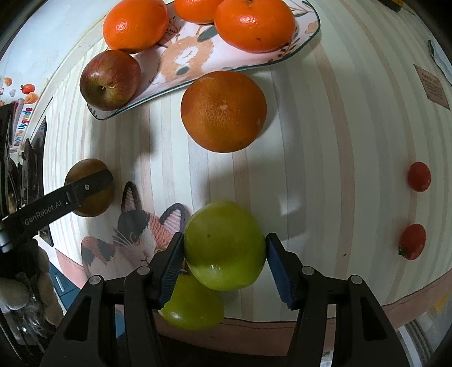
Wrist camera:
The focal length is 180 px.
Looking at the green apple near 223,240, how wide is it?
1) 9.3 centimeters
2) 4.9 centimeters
2

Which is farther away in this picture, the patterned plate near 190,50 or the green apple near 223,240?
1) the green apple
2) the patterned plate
2

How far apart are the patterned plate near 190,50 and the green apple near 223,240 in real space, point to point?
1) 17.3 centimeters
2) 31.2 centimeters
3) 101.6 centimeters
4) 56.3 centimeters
1

